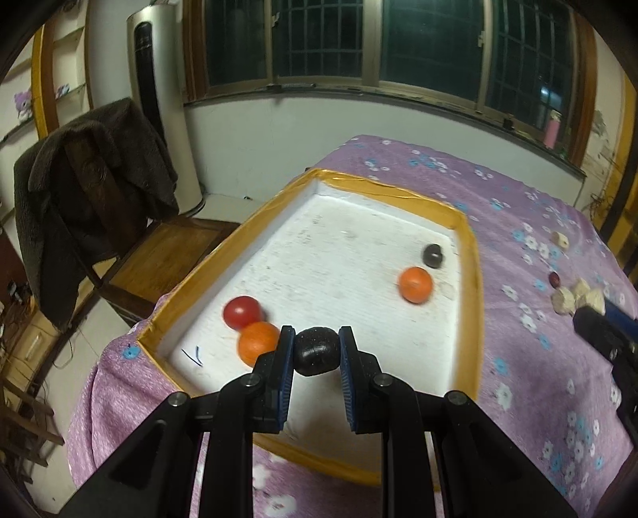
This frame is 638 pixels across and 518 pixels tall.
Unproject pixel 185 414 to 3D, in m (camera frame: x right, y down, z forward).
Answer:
(-0.040, 0.044, 0.057)

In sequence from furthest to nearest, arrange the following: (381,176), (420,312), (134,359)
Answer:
(381,176) > (420,312) > (134,359)

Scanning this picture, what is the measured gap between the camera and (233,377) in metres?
0.161

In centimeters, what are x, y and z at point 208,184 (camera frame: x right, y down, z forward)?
(-90.7, -71.3, 183.4)

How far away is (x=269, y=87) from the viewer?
3.529ft

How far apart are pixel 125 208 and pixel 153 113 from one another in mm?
949

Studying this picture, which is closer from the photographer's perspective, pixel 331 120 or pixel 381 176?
pixel 381 176

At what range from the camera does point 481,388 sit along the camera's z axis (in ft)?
0.509

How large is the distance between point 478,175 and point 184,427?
0.680m

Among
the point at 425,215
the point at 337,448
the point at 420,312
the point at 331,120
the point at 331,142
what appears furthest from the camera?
the point at 331,142

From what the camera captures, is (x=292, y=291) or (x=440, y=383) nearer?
(x=440, y=383)

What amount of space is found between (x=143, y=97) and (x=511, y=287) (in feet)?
6.032

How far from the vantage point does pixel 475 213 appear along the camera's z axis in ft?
1.154

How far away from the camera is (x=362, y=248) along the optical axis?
0.267 meters

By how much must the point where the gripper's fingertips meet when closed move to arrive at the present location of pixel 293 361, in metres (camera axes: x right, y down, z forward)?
(-0.010, 0.005, -0.029)

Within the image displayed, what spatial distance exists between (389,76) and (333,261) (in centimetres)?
133.7

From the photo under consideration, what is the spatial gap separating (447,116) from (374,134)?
0.408 metres

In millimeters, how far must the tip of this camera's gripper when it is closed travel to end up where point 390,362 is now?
84

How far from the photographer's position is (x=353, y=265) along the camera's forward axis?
0.820 ft

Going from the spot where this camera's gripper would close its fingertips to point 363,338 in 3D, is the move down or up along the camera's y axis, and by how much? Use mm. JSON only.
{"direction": "down", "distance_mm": 21}

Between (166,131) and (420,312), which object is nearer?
(420,312)

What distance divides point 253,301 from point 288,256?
8.2 cm

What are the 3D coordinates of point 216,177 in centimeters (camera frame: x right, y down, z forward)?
(-79.4, -73.4, 174.7)

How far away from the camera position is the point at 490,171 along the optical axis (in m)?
0.511

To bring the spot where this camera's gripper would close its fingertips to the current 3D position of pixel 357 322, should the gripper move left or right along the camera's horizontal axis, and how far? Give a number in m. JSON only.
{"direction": "right", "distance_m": 0.034}

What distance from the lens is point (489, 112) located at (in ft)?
2.766

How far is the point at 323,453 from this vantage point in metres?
0.127
